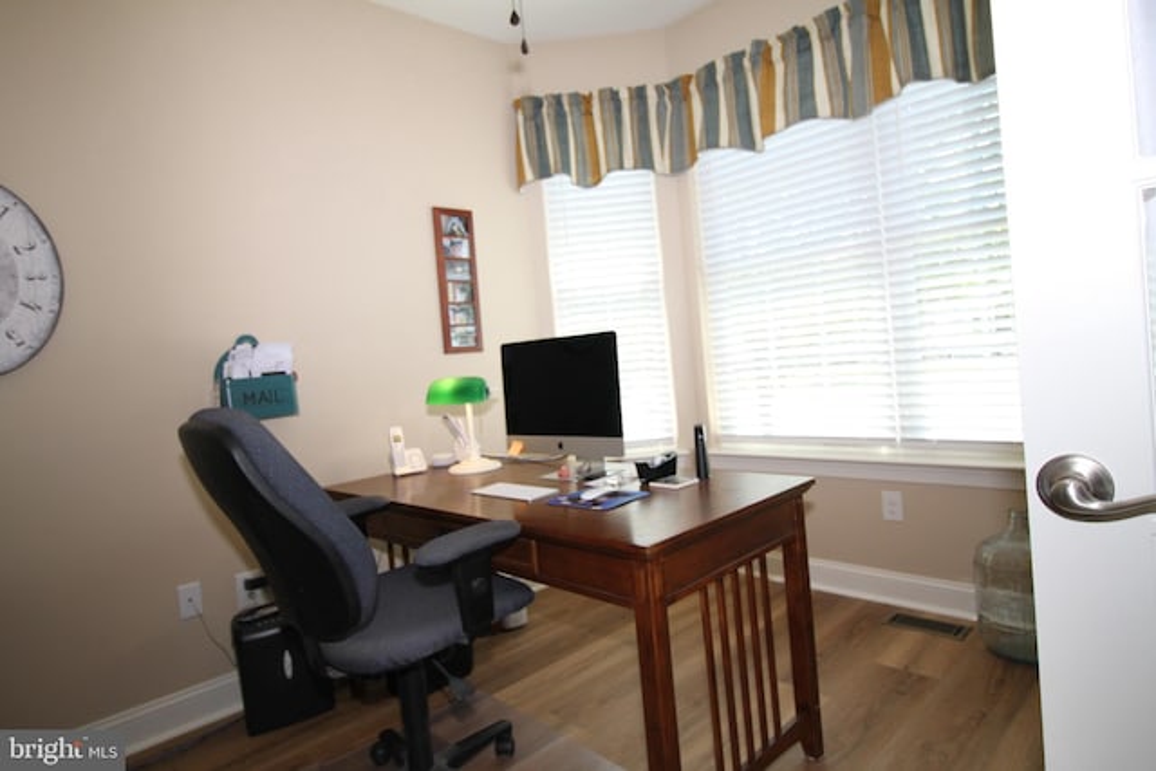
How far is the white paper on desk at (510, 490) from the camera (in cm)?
195.2
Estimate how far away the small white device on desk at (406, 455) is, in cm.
248.6
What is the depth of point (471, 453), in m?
2.375
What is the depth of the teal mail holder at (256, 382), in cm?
222.9
